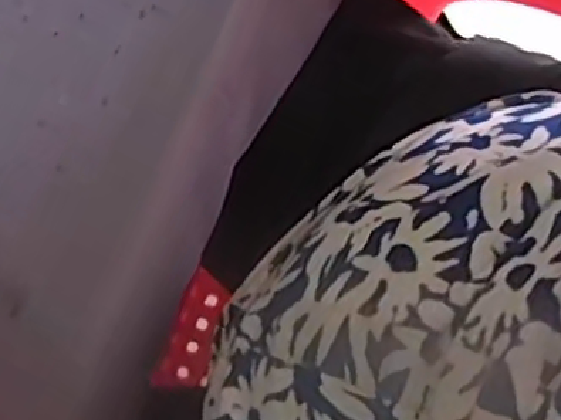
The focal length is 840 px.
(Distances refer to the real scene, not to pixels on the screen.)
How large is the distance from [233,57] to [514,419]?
0.574 ft

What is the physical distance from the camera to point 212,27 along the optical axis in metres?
0.342

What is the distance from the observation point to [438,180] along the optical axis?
13.95 inches

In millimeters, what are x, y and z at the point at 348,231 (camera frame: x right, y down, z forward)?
(27, 8, 352)

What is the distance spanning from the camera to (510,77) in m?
0.432

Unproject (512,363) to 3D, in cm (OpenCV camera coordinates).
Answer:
(6.7, 4.4, 26.7)

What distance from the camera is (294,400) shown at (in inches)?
12.95

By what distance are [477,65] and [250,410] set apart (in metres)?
0.207

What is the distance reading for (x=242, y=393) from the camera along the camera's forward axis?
1.157 ft

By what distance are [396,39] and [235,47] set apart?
0.116m

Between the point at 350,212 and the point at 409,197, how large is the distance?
0.087 feet

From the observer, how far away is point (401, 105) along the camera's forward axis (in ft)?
1.431

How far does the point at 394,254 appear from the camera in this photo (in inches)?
12.74

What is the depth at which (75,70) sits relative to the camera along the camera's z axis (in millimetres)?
319

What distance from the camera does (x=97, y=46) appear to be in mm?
324

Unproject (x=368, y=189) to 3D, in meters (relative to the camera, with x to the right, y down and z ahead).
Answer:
(0.037, -0.009, 0.371)
